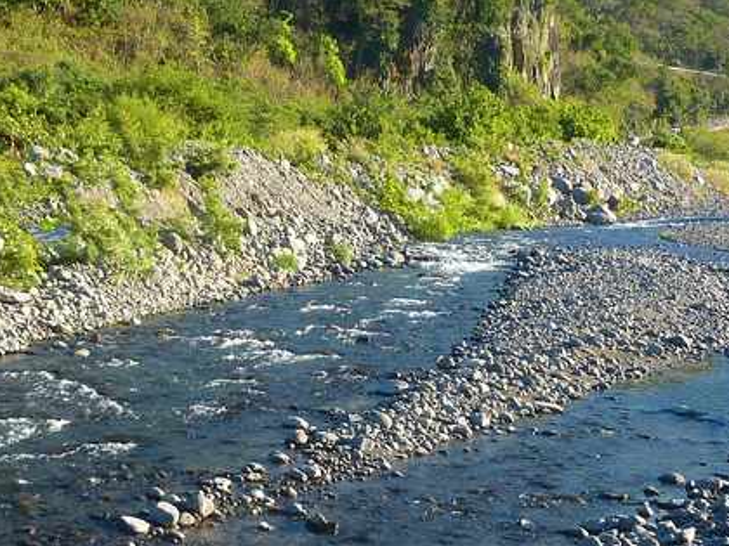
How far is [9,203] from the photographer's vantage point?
20.8 metres

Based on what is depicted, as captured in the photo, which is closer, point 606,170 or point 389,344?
point 389,344

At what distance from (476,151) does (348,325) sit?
76.6 ft

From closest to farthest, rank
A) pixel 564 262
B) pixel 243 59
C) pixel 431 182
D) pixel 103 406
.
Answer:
1. pixel 103 406
2. pixel 564 262
3. pixel 431 182
4. pixel 243 59

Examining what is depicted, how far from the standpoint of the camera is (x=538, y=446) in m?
12.9

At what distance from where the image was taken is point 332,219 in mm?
28793

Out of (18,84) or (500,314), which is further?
(18,84)

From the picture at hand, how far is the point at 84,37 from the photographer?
41.4 m

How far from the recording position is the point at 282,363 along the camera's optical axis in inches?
643

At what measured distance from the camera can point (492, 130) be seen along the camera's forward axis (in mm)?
43824

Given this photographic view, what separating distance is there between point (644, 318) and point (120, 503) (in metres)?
12.3

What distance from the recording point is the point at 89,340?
56.6 ft

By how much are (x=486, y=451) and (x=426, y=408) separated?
1.34 m

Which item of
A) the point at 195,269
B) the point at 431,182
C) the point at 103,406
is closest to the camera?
the point at 103,406

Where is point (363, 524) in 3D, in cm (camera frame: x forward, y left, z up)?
(1026, 1, -229)

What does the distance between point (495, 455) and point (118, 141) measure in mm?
15394

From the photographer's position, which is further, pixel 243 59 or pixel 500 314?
pixel 243 59

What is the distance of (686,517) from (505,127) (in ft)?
116

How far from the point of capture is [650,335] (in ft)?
61.7

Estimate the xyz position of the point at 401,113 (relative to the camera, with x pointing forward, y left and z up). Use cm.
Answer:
(4082, -133, 578)

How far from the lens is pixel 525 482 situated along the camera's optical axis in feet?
38.2

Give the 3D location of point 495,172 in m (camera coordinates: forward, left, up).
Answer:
(40.64, -4.66, 3.61)

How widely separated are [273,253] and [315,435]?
473 inches
